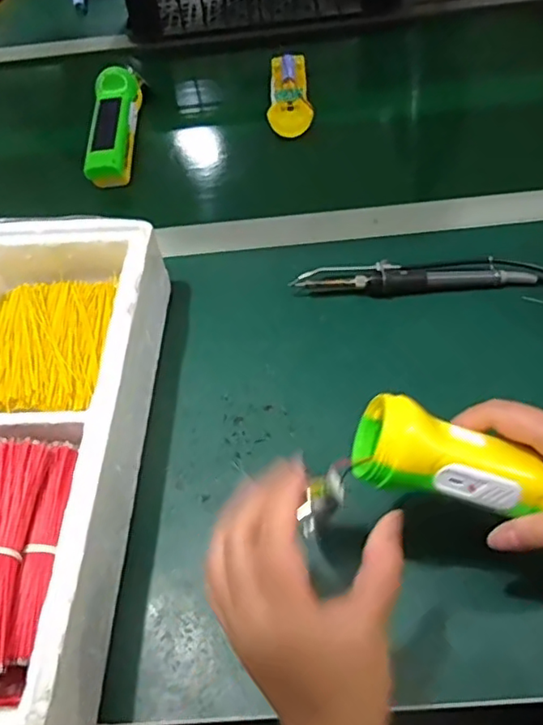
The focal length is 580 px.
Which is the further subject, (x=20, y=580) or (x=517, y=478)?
(x=20, y=580)

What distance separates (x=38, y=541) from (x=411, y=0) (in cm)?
86.4

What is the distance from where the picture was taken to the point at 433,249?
555 mm

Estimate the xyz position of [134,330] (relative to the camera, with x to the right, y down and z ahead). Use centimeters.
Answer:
(-10.4, -2.4, 43.9)

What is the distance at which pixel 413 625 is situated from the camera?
0.379m

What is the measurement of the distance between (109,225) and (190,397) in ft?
0.541

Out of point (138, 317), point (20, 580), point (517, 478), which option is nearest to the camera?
point (517, 478)

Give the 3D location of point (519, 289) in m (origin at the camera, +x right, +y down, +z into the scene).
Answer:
(0.218, -0.064, 0.507)

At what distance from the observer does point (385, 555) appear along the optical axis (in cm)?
28.0

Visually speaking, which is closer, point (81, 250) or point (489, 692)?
point (489, 692)

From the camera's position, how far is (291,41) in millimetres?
862

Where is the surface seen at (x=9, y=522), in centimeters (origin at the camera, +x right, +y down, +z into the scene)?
(-16.2, 9.9, 35.8)

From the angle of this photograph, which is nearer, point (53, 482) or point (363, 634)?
point (363, 634)

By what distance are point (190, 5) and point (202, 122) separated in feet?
0.523

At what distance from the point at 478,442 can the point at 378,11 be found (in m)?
0.755

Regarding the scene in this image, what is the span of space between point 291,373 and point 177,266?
17.7cm

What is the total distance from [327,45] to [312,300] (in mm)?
539

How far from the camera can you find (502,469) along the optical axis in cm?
31.3

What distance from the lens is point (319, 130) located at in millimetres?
941

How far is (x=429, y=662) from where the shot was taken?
1.213 feet

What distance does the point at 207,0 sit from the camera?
0.819 metres

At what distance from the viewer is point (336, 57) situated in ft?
2.864

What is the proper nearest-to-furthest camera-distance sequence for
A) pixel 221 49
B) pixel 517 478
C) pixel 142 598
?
pixel 517 478
pixel 142 598
pixel 221 49
